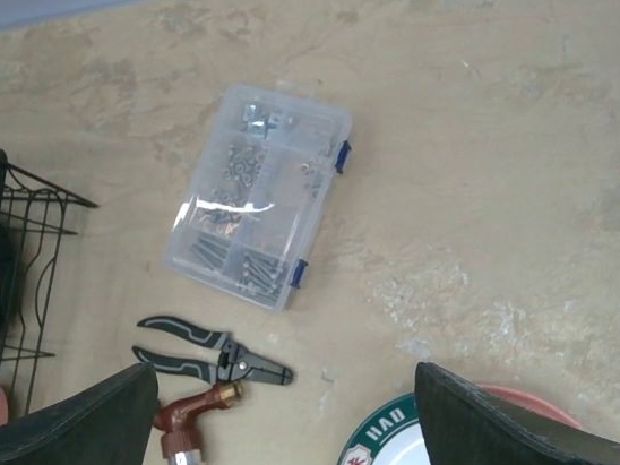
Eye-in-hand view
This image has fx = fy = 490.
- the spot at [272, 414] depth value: 469 mm.
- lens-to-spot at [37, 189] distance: 585 mm.
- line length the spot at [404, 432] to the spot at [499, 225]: 203 mm.
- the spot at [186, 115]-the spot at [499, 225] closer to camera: The spot at [499, 225].
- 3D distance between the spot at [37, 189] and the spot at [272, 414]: 391 mm.
